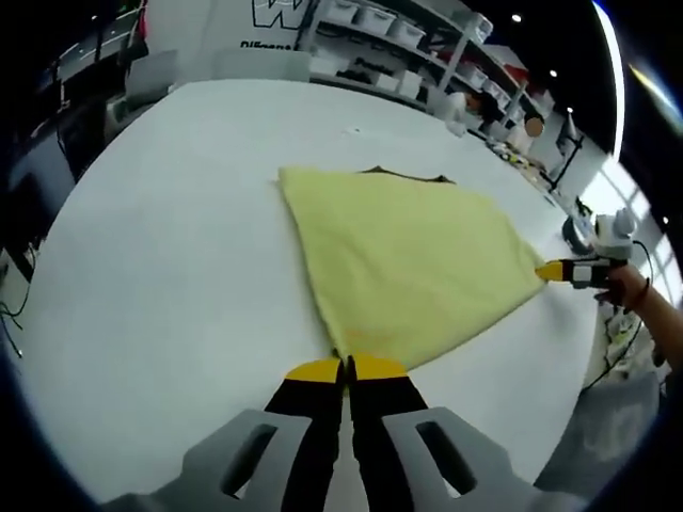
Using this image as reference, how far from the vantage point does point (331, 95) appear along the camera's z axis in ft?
1.98

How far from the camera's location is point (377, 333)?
0.14 metres

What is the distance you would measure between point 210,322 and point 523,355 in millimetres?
276

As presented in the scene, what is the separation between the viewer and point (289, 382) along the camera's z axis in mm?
81

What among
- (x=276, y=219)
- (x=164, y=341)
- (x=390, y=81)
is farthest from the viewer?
(x=390, y=81)

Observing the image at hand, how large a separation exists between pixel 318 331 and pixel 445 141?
2.368 ft

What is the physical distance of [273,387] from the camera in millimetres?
105

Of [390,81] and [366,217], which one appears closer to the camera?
[366,217]

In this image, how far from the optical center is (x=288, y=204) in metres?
0.20

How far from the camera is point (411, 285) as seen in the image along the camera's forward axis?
0.543 ft

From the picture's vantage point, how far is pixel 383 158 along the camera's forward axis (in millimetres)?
335

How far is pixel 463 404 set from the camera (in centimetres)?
12.1

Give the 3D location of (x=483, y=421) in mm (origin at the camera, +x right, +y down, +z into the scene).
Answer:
(105, 127, 114)

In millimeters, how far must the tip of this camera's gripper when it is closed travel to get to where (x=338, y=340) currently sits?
5

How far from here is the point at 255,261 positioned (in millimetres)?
153

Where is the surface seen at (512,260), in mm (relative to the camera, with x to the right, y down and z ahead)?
(229, 7, 252)

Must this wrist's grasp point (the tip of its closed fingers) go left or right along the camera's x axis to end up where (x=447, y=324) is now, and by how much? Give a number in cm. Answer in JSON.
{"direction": "right", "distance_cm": 7.8}

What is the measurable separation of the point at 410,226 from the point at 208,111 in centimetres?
43.8

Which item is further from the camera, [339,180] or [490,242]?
[490,242]

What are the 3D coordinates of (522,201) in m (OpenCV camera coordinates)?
(0.543, -0.170, 0.529)

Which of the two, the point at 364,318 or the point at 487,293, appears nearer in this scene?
the point at 364,318

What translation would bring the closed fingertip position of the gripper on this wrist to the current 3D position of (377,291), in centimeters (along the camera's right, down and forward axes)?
(2.4, -2.6, 3.0)

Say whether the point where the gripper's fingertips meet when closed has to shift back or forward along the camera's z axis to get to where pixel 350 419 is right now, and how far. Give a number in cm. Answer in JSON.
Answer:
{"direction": "back", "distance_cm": 2.4}

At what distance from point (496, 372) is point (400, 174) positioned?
11.00 inches

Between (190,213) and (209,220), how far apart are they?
0.074 ft

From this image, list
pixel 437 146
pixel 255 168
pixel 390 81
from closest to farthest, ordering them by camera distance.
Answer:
pixel 255 168
pixel 437 146
pixel 390 81

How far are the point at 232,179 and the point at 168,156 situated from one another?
4.86 inches
